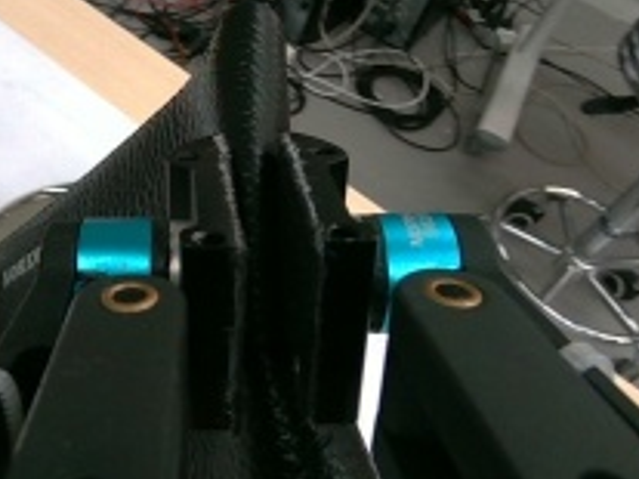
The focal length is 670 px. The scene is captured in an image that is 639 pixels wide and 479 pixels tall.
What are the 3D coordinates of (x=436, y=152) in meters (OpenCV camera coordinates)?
(0.234, -0.180, 1.455)

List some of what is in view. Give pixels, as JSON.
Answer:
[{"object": "wallet", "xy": [270, 171]}]

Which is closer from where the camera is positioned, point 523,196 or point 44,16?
point 44,16

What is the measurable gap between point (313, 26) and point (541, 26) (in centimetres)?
51.8

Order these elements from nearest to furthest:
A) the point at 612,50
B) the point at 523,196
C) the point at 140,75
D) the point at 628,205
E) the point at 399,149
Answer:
the point at 140,75, the point at 628,205, the point at 523,196, the point at 399,149, the point at 612,50

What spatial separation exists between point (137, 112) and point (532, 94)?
1.485 metres

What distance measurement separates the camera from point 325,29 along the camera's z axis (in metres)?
1.560

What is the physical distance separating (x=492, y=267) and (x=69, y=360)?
0.054 metres

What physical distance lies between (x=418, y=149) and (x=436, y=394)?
1.399 m

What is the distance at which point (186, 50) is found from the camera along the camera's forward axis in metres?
1.441

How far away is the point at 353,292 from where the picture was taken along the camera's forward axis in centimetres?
9.1

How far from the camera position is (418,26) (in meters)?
1.617

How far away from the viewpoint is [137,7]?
4.812 ft

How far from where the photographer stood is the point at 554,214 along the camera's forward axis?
1.344m

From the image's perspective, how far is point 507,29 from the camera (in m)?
1.799

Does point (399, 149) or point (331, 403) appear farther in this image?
point (399, 149)

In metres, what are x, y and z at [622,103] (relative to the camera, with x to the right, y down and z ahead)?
(0.383, -0.176, 0.946)

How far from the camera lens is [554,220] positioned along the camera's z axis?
1343 mm
